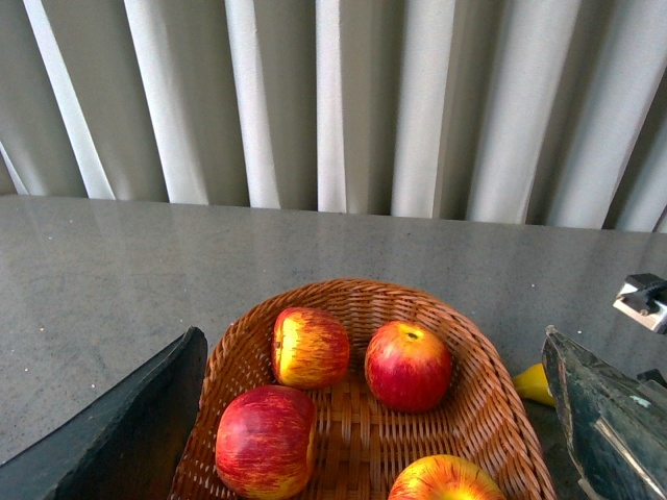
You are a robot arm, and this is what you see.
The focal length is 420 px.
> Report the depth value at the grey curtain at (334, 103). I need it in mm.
I'd say 597 millimeters.
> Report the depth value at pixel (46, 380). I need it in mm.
I'd say 402 millimeters.
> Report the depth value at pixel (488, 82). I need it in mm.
I'd say 602 millimeters.
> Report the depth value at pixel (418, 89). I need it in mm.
I'd say 587 millimeters.
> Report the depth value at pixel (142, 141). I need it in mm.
I'd say 718 millimeters.
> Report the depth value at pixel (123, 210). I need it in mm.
I'd say 728 millimeters.
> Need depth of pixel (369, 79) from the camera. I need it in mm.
Depth: 591 millimeters.
